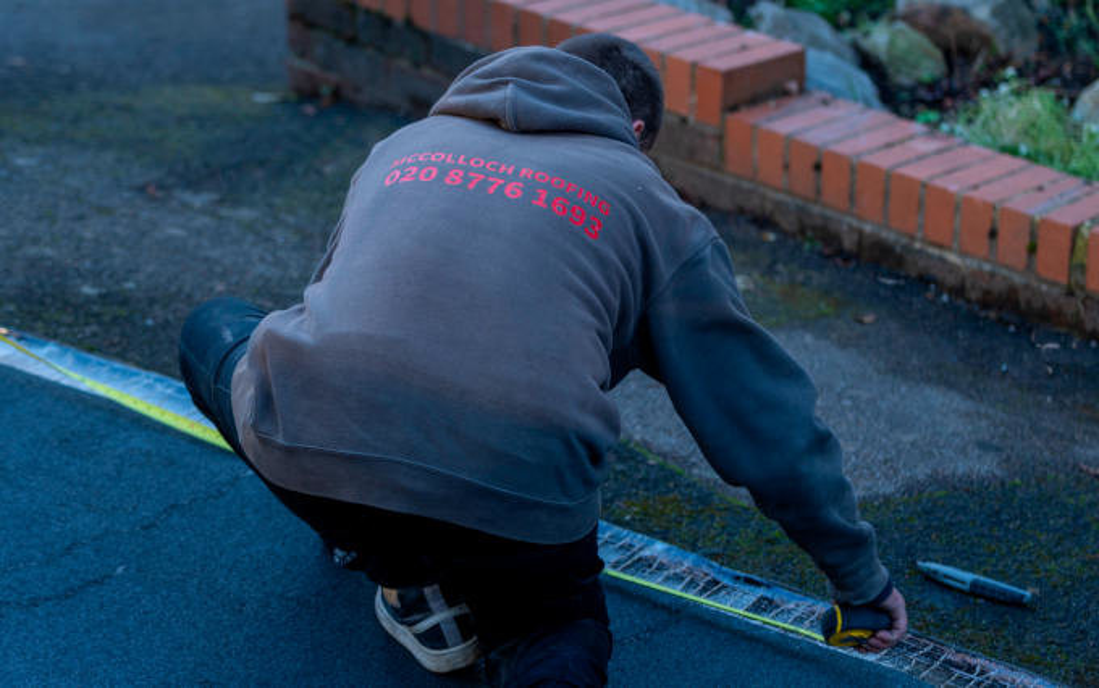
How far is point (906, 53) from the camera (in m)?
5.035
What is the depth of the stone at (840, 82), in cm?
479.3
